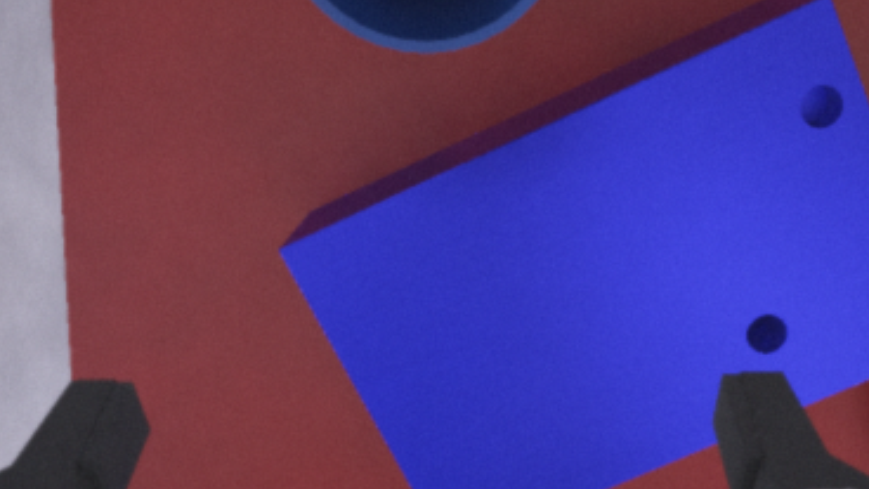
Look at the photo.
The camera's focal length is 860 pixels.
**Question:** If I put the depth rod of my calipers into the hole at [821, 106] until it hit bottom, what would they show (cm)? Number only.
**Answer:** 1.3

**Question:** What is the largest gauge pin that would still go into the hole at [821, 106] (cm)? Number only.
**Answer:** 1.4

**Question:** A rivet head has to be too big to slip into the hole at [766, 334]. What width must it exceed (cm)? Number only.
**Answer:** 1.5

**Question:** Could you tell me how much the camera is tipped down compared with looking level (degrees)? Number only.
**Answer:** 73

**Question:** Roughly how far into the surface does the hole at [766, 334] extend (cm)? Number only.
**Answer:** 2.1

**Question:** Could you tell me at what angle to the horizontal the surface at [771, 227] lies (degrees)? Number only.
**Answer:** 0

